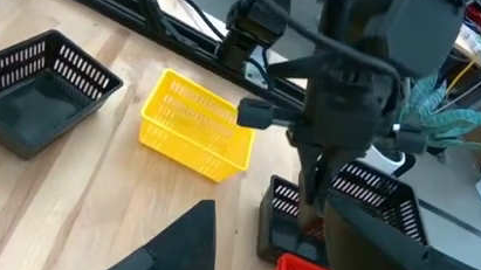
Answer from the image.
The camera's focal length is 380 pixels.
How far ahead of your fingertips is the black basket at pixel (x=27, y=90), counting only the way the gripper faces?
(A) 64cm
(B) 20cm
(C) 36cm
C
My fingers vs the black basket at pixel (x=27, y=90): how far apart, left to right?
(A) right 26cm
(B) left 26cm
B
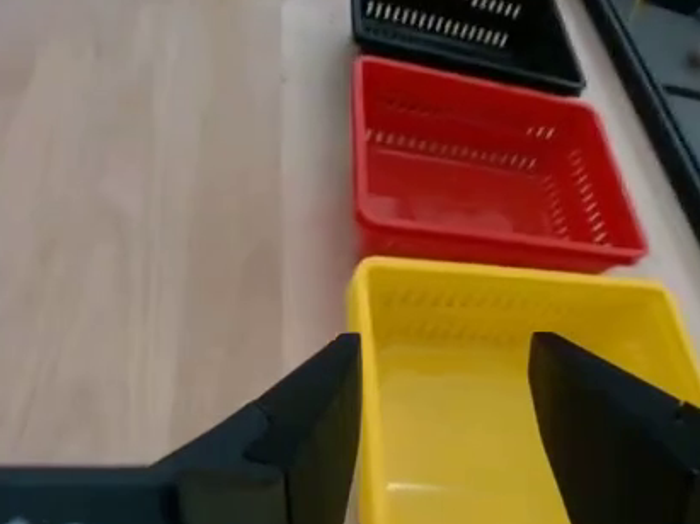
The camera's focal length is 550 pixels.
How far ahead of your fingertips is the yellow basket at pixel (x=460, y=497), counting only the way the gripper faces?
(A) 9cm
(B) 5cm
A
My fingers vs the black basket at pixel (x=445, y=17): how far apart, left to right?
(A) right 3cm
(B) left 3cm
A
